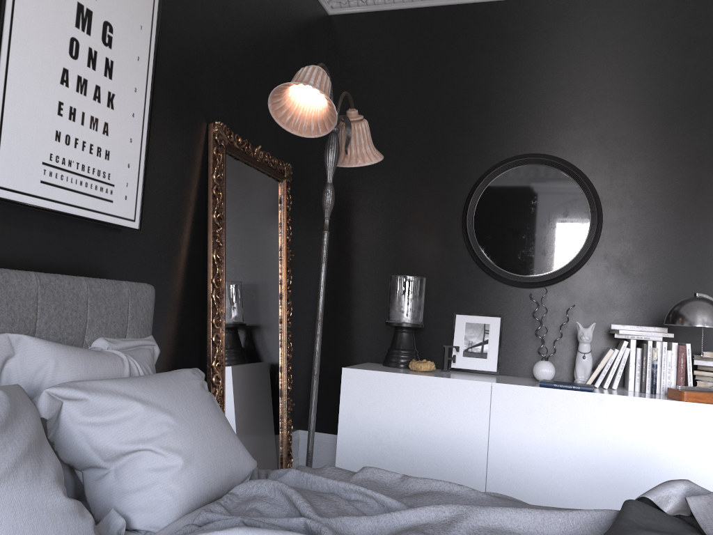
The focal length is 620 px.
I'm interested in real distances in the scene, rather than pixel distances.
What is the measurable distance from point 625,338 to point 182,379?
8.98ft

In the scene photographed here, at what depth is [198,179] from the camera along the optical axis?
10.5 ft

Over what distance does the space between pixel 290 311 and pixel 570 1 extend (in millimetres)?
2863

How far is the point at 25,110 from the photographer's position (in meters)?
2.08

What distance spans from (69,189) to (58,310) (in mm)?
477

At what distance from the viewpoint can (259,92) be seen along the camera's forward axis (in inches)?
149

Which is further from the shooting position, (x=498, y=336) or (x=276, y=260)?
(x=498, y=336)

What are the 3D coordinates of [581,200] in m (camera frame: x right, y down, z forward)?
(1.50, -0.53, 4.11)

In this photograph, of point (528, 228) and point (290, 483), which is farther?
point (528, 228)

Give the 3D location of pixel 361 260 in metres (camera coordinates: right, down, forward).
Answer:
(0.03, -0.14, 4.58)

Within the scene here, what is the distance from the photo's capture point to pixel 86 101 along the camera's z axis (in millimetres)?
2349

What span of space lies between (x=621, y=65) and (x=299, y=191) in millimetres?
2339

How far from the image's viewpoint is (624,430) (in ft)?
11.1

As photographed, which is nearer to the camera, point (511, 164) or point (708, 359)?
point (708, 359)

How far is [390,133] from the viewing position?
458cm

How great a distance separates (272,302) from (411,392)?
1.02 meters

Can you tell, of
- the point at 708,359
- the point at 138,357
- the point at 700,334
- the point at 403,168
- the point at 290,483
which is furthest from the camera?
the point at 403,168

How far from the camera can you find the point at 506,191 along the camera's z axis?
4268 mm

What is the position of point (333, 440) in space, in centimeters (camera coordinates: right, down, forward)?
(-17, 118, 453)

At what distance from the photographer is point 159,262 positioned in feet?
9.55

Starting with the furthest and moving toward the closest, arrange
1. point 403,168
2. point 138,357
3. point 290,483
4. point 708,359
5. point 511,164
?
point 403,168, point 511,164, point 708,359, point 138,357, point 290,483

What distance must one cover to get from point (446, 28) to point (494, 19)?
339 mm

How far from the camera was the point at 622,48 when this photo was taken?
4.13 meters
